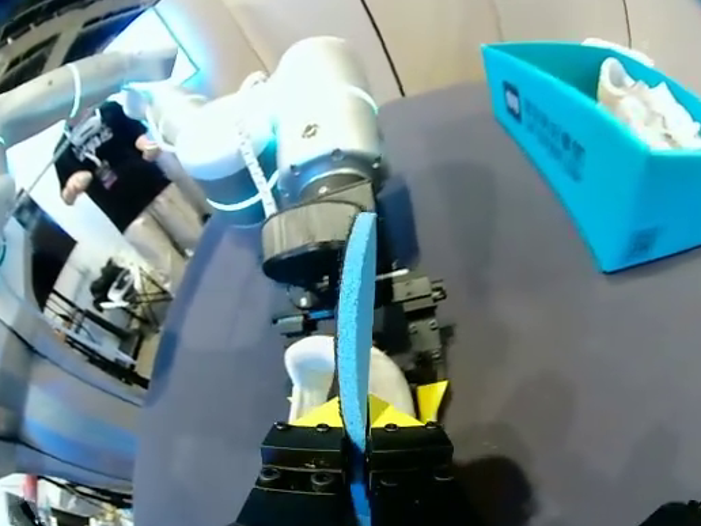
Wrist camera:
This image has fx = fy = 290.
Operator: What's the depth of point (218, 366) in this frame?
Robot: 325 mm
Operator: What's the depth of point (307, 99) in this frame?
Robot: 220 mm
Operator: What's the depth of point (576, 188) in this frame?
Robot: 221 mm
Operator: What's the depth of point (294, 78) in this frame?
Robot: 233 mm
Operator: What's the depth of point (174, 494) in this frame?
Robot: 223 mm
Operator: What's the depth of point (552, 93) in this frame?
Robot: 198 mm
